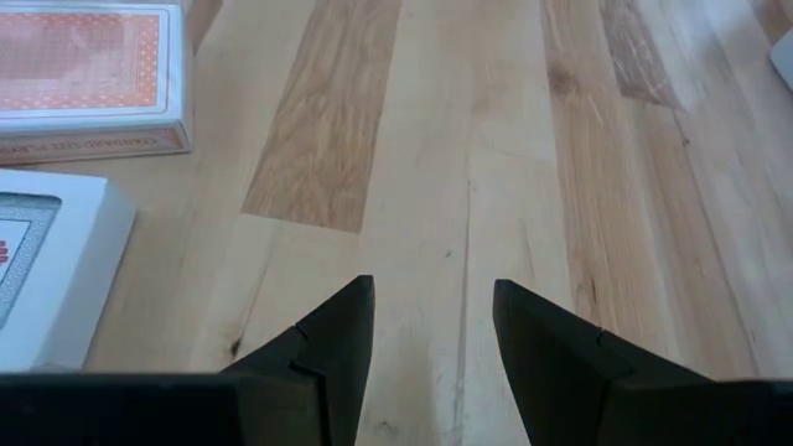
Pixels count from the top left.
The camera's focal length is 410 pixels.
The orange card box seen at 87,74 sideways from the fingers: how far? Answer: 12.6 cm left, approximately.
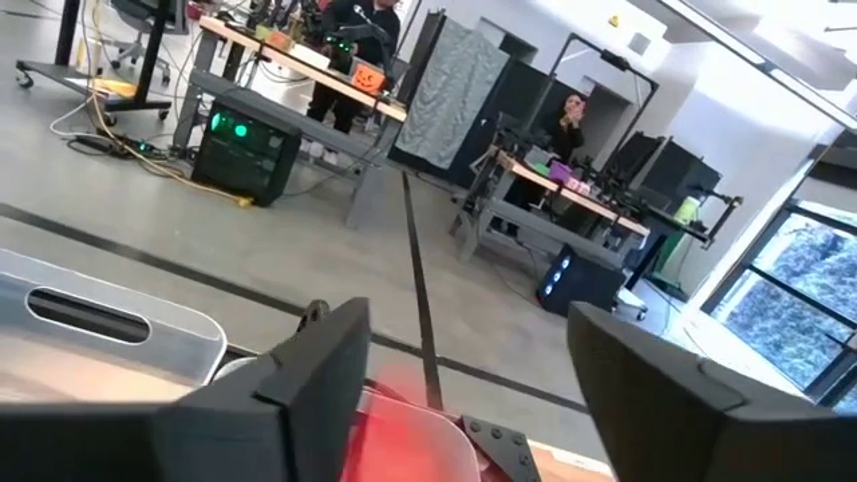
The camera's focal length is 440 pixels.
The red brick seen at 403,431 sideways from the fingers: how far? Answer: 2.5 cm left, approximately.
